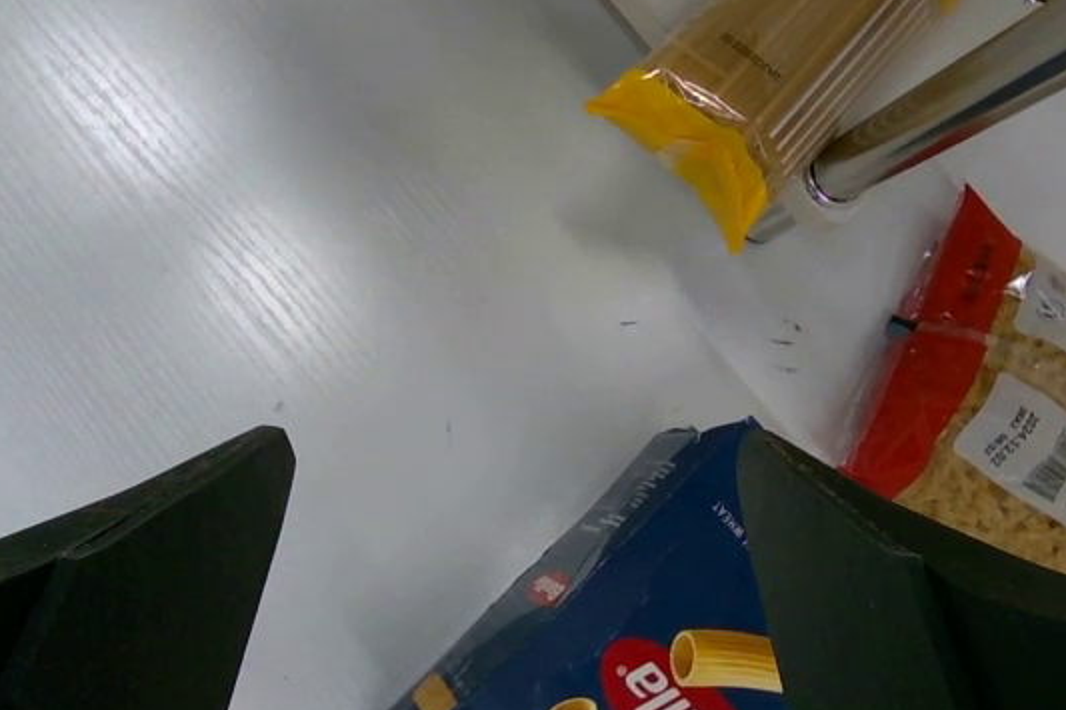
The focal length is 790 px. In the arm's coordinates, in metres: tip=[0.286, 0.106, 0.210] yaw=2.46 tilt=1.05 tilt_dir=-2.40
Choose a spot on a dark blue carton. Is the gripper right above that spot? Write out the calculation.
Dark blue carton: at (611, 701)
Going straight down, the gripper lands at: (418, 460)
Error right in the image ≈ 0.064 m
Error up in the image ≈ -0.086 m
Image right, in the arm's axes = (cos(yaw), sin(yaw)) = (cos(2.46), sin(2.46)) = (-0.777, 0.630)
Image up, in the arm's axes = (-sin(yaw), cos(yaw)) = (-0.630, -0.777)
Move = error right × image right + error up × image up = 0.064 × (-0.777, 0.630) + (-0.086) × (-0.630, -0.777) = (0.004, 0.107) m
Target = tip + move = (0.286, 0.106) + (0.004, 0.107) = (0.290, 0.213) m
Length of the move = √(0.004² + 0.107²) = 0.107 m
Lined up (within 0.02 m)? 0.107 ≥ 0.02, so no
